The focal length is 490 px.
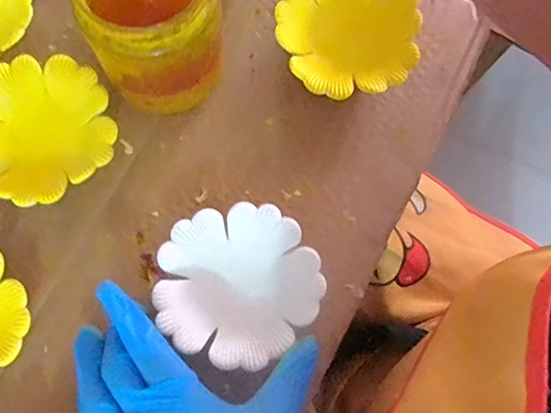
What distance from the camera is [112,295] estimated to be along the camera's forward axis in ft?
0.888

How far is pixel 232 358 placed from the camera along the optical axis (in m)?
0.285

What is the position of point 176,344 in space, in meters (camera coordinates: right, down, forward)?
(-0.059, 0.081, 0.283)

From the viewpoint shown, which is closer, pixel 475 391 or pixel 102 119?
pixel 475 391

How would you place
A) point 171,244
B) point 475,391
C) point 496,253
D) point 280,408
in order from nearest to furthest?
1. point 475,391
2. point 280,408
3. point 171,244
4. point 496,253

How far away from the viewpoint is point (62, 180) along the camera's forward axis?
308mm

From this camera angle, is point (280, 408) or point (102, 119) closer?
point (280, 408)

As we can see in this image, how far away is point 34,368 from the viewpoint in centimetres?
29.9

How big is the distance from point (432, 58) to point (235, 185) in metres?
0.173

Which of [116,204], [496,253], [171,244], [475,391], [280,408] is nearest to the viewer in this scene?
[475,391]

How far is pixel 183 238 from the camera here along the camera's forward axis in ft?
0.982

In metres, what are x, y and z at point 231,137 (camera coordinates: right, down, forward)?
(-0.031, -0.049, 0.341)

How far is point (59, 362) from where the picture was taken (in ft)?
0.989

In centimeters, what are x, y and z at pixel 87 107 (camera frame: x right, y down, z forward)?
(-12.8, -6.8, 32.5)

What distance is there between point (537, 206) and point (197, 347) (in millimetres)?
941

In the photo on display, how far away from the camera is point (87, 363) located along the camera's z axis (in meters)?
0.272

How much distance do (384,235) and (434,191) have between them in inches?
5.41

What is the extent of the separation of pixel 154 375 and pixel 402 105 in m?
0.244

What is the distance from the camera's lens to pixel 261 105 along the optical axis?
34.7 cm

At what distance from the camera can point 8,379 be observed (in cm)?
29.7

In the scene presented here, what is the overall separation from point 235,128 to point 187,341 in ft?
0.487

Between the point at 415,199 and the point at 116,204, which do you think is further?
the point at 415,199

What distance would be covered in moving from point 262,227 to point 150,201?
83 mm
